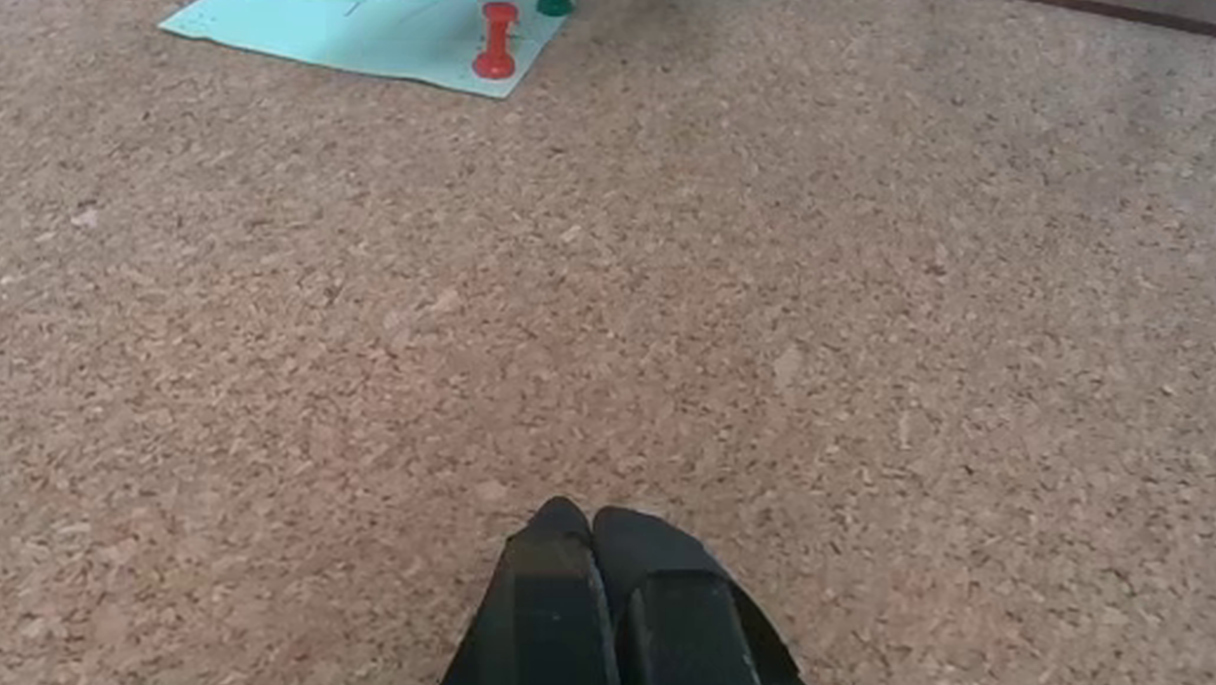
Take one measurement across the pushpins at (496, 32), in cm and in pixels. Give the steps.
Actual size ≈ 1.4 cm
Edge pixels: (492, 79), (499, 4)
Size in pixels = √((499 - 492)² + (79 - 4)²) = 75 px
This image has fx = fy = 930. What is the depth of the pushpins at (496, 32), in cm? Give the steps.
Distance from the camera = focal length × actual size / size in pixels = 930 × 1.4 / 75 = 17.4 cm
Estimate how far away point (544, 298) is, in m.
0.14
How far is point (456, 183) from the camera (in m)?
0.15
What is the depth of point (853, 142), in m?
0.17
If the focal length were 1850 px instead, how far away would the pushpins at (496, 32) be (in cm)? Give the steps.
Distance from the camera = focal length × actual size / size in pixels = 1850 × 1.4 / 75 = 34.5 cm
